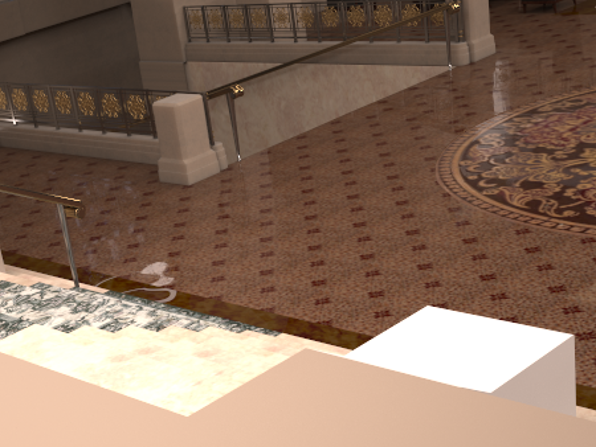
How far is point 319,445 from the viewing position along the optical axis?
14.9 feet

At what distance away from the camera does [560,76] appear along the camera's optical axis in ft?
45.2

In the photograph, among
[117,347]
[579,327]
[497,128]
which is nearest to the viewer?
[117,347]

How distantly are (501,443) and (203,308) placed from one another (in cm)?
450

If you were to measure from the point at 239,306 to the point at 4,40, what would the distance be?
16.4 meters

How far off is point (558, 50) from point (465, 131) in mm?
3314

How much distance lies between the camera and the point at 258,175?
38.7 feet

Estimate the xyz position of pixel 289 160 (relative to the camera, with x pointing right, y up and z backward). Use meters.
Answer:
(-0.10, 0.62, -12.15)

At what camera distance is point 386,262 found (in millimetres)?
9057

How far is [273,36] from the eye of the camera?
674 inches

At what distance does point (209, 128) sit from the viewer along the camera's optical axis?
12.1 meters

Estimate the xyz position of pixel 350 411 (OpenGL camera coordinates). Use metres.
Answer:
(0.22, -0.77, -4.78)

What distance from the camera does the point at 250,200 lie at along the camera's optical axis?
1105cm

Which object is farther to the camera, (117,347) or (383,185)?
(383,185)

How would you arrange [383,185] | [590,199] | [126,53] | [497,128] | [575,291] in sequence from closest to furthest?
[575,291]
[590,199]
[383,185]
[497,128]
[126,53]

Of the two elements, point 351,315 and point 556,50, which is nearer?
point 351,315

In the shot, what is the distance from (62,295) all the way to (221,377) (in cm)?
277

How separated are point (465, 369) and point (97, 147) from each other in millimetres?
8734

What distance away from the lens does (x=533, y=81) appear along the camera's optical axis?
13.7m

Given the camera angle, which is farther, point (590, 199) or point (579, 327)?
point (590, 199)

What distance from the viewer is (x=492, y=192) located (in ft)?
33.8

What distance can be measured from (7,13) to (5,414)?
19.6 meters

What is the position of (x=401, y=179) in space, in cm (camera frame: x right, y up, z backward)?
(93, 38, -1100)
